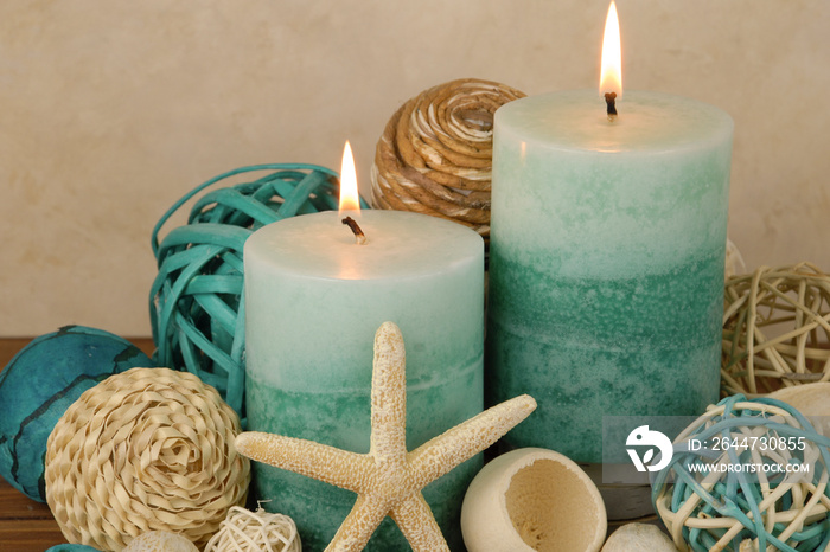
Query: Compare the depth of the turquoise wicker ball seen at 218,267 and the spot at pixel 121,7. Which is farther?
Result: The spot at pixel 121,7.
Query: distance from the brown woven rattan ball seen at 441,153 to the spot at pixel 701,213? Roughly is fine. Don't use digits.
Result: Four inches.
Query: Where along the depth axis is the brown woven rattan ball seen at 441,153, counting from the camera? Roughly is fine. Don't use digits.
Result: Twenty-one inches.
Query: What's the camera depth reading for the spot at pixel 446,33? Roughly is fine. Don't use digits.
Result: Twenty-eight inches.
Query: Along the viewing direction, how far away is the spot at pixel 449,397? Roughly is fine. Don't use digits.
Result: Nineteen inches.
